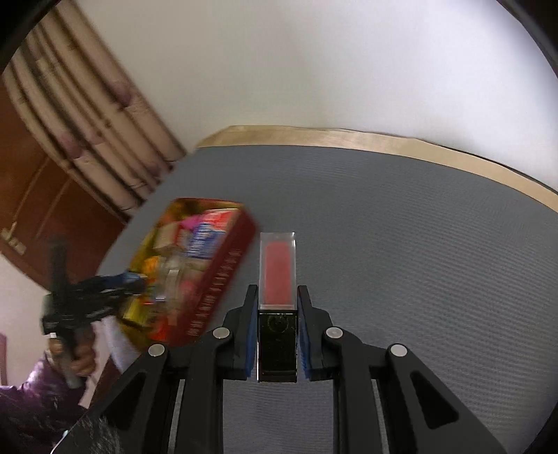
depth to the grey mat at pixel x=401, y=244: 20.4 cm
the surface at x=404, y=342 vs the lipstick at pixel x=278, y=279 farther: the surface at x=404, y=342
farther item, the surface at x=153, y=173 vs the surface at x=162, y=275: the surface at x=153, y=173
